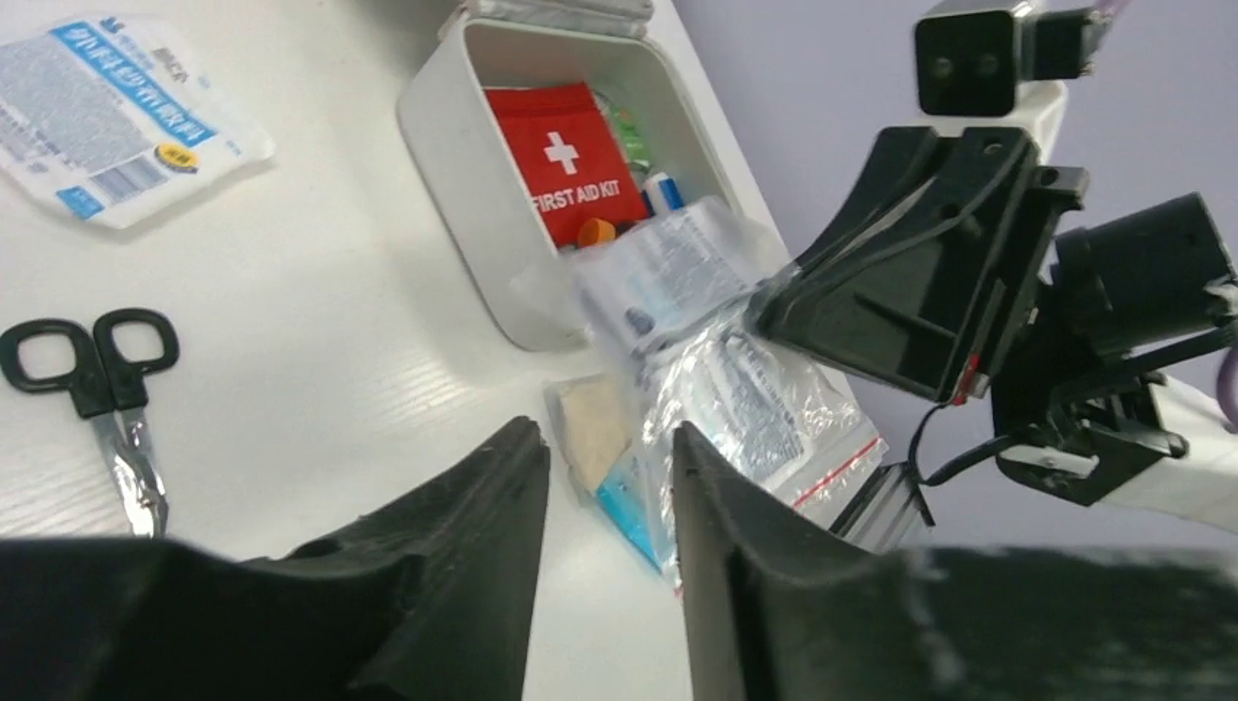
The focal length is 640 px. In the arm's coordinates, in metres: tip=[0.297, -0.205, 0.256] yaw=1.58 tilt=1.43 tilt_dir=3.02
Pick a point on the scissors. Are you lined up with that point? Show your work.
Scissors: pixel (105, 386)
Where the gripper would land if it went straight down: (285, 561)
Gap right in the picture ≈ -0.095 m
Gap up in the picture ≈ 0.063 m
Picture right, in the arm's axes = (cos(yaw), sin(yaw)) = (cos(1.58), sin(1.58)) = (-0.009, 1.000)
Picture up, in the arm's axes = (-sin(yaw), cos(yaw)) = (-1.000, -0.009)
Move = gap right × picture right + gap up × picture up = -0.095 × (-0.009, 1.000) + 0.063 × (-1.000, -0.009) = (-0.062, -0.096) m
Goal = tip + move = (0.297, -0.205) + (-0.062, -0.096) = (0.235, -0.301) m
Length of the move = √((-0.062)² + (-0.096)²) = 0.114 m
Lined up (within 0.02 m)? 0.114 ≥ 0.02, so no
